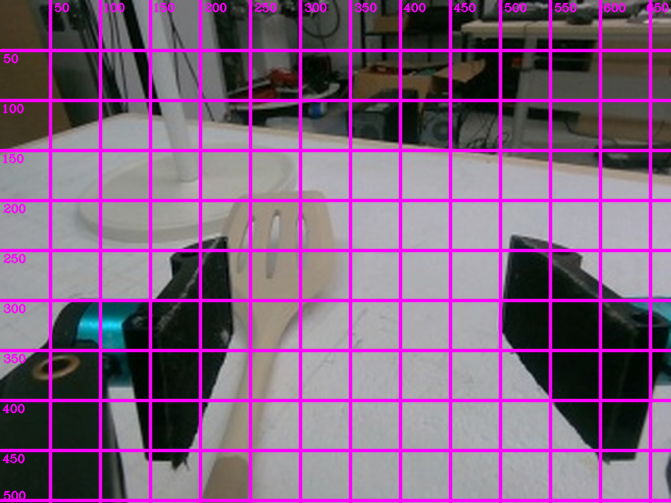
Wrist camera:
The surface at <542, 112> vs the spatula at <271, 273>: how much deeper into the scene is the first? ~224.4 cm
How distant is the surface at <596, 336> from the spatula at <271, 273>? ~23.1 cm
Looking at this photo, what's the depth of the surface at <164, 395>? ~6.7 cm
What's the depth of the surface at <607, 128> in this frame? ~216.7 cm
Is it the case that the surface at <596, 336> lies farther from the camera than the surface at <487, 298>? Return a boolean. false
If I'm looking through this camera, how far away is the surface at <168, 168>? ~47.4 cm
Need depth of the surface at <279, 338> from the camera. ~25.0 cm
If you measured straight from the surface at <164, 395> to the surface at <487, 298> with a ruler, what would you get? ~23.8 cm
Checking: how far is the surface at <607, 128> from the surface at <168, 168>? ~228.1 cm
